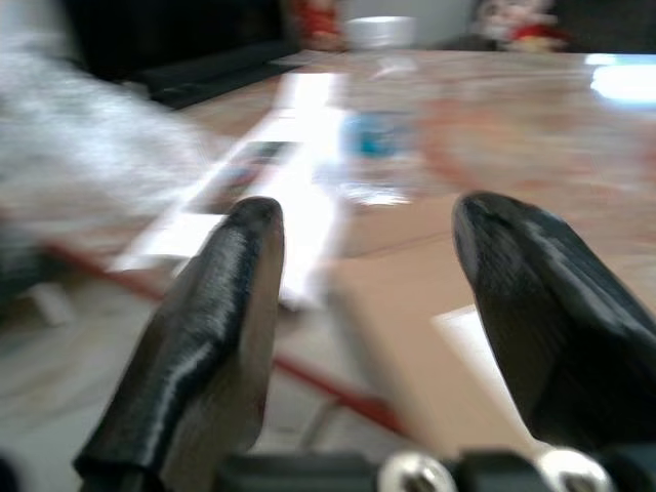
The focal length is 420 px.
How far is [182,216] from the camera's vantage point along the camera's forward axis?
301mm

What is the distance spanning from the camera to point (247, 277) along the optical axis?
0.207 feet

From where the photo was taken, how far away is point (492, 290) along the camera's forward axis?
79mm

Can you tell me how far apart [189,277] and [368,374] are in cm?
16.5

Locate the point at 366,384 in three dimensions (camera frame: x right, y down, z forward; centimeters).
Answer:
(1.9, 7.0, 20.6)

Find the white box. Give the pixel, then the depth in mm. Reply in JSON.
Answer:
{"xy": [256, 164], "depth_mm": 345}

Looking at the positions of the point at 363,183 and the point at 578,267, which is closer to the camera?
the point at 578,267

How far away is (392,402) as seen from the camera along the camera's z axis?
0.195 metres

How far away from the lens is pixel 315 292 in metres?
0.244

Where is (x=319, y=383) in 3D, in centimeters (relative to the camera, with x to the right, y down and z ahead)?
(-0.4, 7.1, 21.0)

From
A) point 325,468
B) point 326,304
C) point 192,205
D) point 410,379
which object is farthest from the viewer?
point 192,205

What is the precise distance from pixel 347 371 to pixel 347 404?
17mm

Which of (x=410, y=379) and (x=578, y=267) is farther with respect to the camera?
(x=410, y=379)

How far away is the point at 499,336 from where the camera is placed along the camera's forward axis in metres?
0.078

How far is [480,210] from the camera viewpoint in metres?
0.082

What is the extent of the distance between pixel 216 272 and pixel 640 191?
41.9 cm

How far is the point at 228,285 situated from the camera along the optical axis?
0.060 meters

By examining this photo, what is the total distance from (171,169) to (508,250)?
302 millimetres
